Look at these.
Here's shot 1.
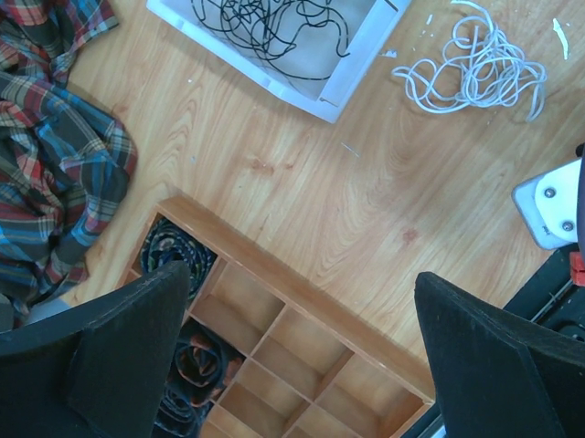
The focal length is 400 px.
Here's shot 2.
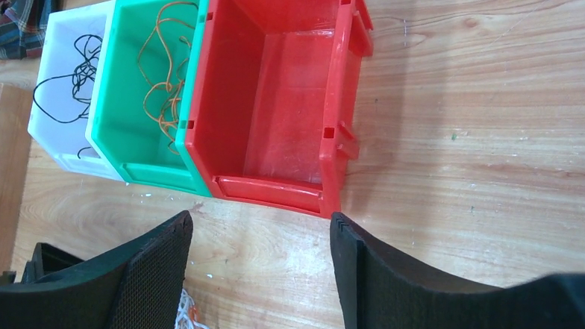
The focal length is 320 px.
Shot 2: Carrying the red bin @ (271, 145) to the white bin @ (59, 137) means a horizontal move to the left in the frame.
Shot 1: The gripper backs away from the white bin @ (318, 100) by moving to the left.
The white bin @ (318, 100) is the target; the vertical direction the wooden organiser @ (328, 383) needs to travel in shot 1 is up.
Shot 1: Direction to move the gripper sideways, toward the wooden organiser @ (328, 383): right.
